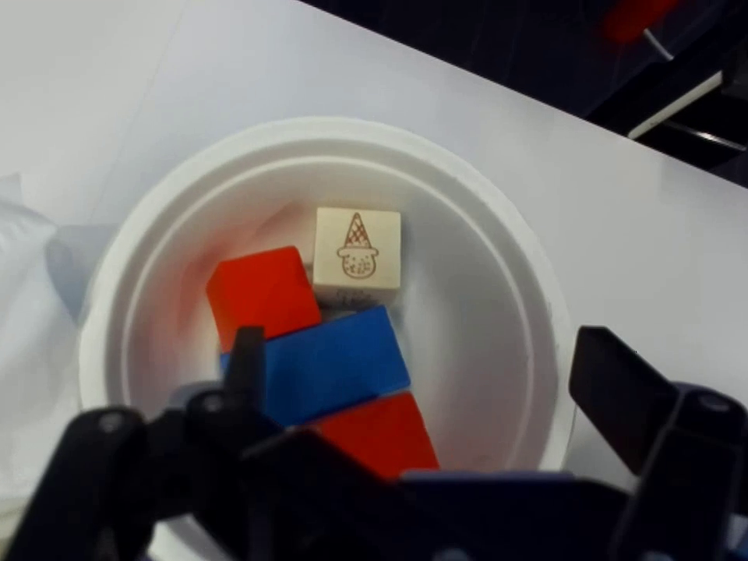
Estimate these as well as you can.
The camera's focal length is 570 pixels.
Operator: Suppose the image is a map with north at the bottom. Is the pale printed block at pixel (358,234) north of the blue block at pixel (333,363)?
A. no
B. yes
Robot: A. no
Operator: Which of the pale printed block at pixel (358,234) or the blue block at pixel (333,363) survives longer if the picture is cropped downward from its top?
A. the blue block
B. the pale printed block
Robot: A. the blue block
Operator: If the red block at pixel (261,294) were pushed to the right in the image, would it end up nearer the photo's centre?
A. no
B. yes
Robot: B. yes
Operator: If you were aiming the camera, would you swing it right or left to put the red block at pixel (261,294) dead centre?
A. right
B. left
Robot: B. left
